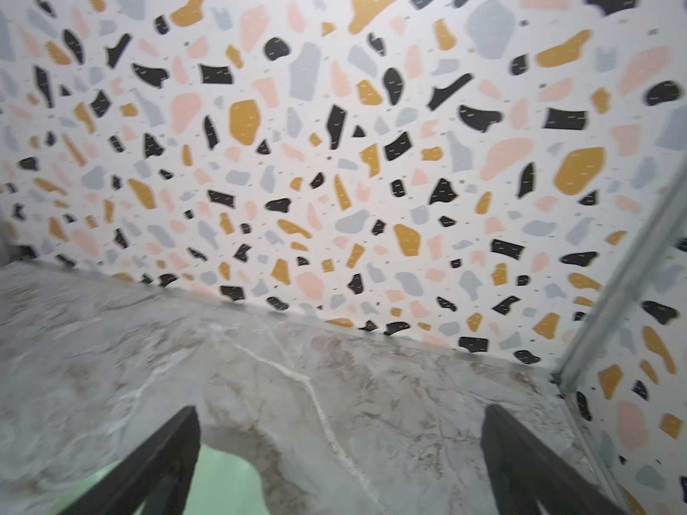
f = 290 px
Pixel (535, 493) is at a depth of 7.0 cm.
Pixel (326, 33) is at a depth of 38.3 cm.
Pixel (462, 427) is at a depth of 41.8 cm.
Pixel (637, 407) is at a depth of 41.0 cm.
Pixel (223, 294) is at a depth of 62.0 cm.
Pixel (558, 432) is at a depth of 42.5 cm.
